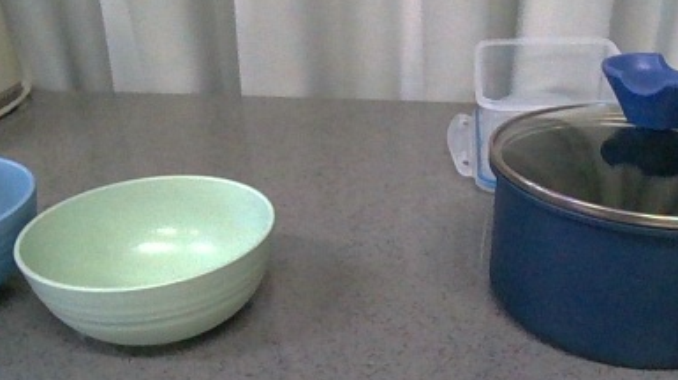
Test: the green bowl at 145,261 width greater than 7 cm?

yes

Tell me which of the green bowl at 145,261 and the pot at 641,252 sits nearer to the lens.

the pot

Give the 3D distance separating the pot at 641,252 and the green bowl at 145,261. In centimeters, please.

29.5 cm

